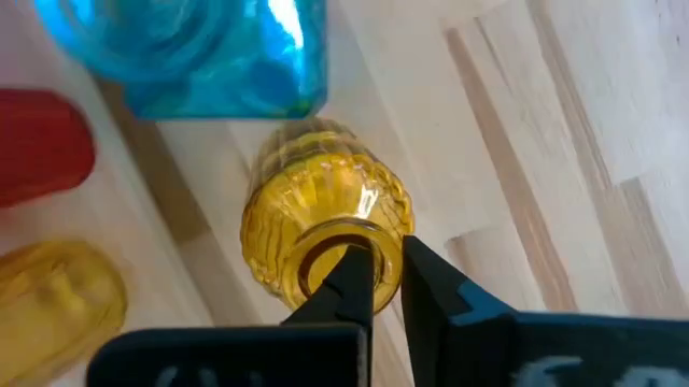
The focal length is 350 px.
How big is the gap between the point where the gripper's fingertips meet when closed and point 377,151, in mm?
107

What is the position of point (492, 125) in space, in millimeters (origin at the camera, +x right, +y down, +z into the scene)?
(80, -39, 197)

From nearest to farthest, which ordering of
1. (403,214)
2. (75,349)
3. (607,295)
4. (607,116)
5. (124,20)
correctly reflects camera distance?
(124,20) → (403,214) → (75,349) → (607,116) → (607,295)

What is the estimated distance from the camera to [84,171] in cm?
17.4

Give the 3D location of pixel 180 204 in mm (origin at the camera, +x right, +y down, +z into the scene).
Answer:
(-113, 7, 229)

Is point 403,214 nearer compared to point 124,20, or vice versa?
point 124,20

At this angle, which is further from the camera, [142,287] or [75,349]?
[142,287]

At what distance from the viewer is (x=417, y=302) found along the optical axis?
84 millimetres

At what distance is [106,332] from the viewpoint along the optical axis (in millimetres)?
181

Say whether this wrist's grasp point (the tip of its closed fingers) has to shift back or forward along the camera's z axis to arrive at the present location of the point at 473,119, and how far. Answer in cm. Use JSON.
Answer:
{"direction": "forward", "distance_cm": 8.8}

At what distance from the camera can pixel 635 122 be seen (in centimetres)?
18.8

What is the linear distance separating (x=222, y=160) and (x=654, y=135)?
248 millimetres

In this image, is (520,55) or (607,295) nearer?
(520,55)

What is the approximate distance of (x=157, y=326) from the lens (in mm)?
200

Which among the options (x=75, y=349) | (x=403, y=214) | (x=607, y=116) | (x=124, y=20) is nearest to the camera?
(x=124, y=20)

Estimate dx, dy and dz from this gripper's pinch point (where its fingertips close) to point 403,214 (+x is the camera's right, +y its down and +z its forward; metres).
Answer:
(0.006, -0.012, 0.005)

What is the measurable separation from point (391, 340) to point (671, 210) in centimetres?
18.4

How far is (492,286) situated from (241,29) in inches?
7.98

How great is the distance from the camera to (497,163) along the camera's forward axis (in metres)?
0.201

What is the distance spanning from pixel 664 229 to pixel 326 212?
0.212 metres

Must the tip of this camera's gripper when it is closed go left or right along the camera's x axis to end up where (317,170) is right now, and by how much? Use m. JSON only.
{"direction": "left", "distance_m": 0.021}

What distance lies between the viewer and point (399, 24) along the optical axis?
0.619 ft

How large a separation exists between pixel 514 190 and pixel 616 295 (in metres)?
0.094

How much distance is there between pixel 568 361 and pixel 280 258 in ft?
0.277

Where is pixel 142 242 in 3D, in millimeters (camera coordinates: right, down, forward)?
(-113, 26, 188)

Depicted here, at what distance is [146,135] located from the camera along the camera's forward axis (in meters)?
0.220

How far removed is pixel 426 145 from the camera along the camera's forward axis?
20.3 centimetres
